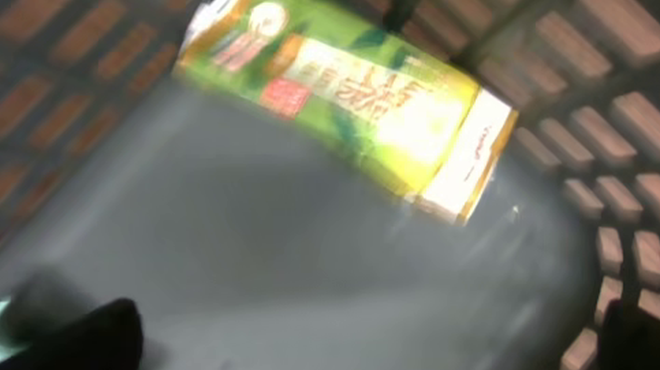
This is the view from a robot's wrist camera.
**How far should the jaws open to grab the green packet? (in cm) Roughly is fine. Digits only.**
5

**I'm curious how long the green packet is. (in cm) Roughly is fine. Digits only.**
14

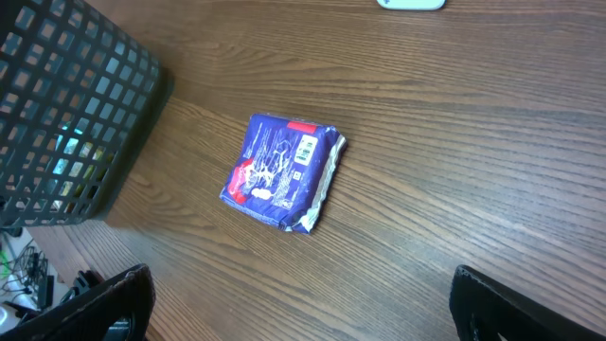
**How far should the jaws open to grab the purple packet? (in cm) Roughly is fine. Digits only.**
12

